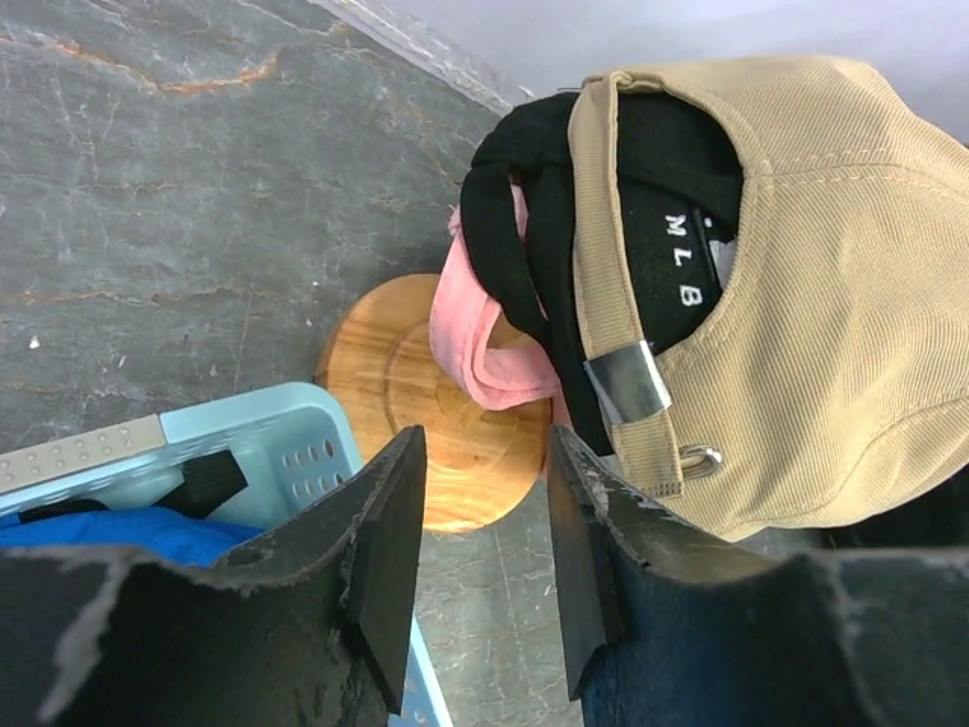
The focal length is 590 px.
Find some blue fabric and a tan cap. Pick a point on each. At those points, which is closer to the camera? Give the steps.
Blue fabric: at (173, 536), depth ~ 23.1 cm
Tan cap: at (822, 377), depth ~ 14.8 cm
Depths: 14.8 < 23.1
Closer to the camera: tan cap
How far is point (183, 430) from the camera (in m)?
0.203
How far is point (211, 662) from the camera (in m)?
0.041
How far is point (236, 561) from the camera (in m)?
0.070
